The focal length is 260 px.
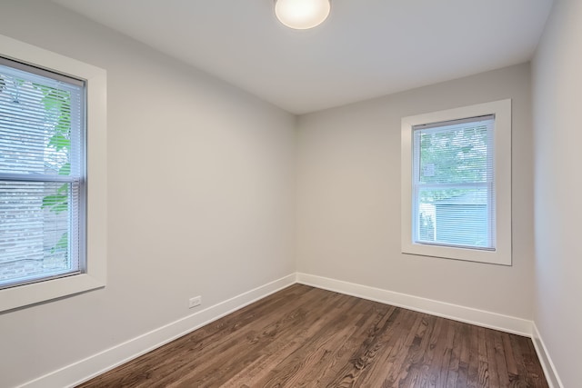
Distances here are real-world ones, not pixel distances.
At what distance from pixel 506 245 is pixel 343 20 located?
8.25 feet

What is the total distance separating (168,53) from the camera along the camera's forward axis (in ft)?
7.59

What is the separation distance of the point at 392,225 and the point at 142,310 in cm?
271

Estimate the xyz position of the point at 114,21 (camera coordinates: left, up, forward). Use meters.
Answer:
(1.29, 1.26, 1.89)

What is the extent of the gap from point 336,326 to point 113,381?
6.14ft

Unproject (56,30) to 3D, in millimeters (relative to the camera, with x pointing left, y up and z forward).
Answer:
(1545, 1080, 1717)

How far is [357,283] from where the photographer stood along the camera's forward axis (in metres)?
3.42

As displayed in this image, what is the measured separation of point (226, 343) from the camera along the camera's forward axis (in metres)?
2.29

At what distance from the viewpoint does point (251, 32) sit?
6.61 ft

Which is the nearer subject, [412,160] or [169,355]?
[169,355]

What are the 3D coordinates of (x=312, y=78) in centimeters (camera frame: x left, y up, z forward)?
(-23, 123, 278)

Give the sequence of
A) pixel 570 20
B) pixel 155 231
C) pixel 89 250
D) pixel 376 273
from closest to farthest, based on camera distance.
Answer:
pixel 570 20 < pixel 89 250 < pixel 155 231 < pixel 376 273

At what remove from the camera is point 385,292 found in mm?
3205

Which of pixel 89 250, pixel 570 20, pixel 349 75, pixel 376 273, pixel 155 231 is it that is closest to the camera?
pixel 570 20

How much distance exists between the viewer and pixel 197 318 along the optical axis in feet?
8.38

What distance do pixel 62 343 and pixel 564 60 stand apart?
361 cm

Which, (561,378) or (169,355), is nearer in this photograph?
(561,378)

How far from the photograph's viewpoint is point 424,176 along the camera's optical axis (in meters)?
3.02

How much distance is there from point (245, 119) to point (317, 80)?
95 centimetres

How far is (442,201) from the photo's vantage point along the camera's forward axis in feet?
9.59

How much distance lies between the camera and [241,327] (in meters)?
2.57

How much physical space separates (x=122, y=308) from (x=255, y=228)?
1597 mm

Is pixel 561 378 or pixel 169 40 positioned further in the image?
pixel 169 40
